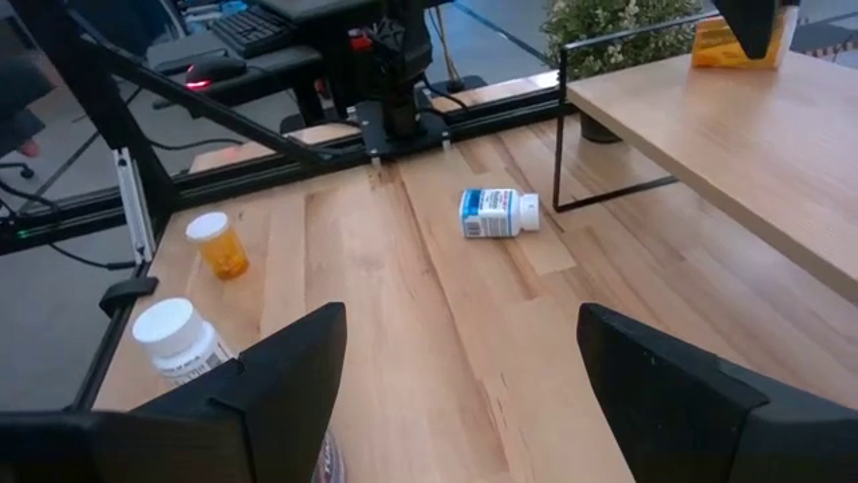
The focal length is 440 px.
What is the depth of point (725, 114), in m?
0.323
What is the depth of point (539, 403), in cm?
32.7
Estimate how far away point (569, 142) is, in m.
0.614
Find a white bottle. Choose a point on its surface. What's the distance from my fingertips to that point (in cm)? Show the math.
Where the fingertips would meet: pixel (468, 319), depth ≈ 10.9 cm
White bottle: pixel (499, 212), depth ≈ 45.6 cm
Forward = object depth - fingertip depth = 45.6 - 10.9 = 34.7 cm
Right of the fingertips ≈ 6.5 cm
Down from the fingertips ≈ -5.2 cm
Distance = √(forward² + right² + down²) = √(34.7² + 6.5² + (-5.2)²) = 35.7 cm
